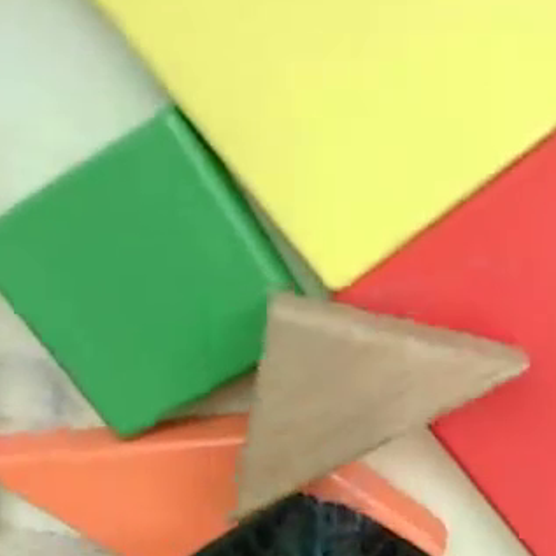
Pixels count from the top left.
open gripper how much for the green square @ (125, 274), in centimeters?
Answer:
Somewhere near 3.5 cm.
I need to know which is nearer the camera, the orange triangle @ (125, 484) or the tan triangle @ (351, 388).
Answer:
Going with the tan triangle.
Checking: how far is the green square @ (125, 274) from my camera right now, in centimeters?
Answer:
Depth: 10.8 cm.
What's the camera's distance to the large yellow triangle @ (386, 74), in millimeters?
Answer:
Its depth is about 98 mm.
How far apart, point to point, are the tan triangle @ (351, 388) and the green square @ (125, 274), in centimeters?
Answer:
Just about 3.6 cm.
